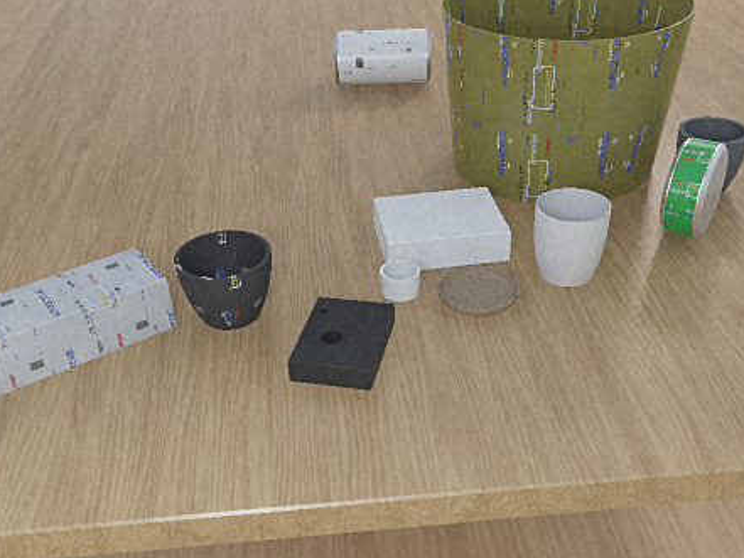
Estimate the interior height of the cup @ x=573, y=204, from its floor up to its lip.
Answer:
approximately 64 millimeters
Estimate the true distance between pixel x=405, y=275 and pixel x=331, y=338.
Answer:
approximately 114 millimeters
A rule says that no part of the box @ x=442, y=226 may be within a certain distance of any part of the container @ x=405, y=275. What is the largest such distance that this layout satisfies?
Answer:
approximately 12 millimeters
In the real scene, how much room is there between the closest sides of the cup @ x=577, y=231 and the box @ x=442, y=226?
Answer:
approximately 22 millimeters
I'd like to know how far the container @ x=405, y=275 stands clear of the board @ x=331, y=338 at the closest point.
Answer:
approximately 30 millimeters
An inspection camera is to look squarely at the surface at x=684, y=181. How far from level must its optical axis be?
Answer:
approximately 32 deg
